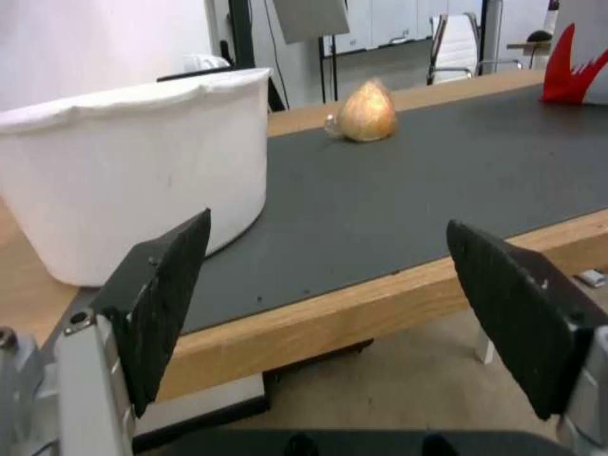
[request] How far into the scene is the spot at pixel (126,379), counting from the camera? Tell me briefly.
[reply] Maybe 79 mm.
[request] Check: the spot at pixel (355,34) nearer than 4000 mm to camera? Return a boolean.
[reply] true
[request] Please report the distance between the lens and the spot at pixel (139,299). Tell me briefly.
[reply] Approximately 81 mm.
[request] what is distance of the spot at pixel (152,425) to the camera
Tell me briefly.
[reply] The depth is 1004 mm.
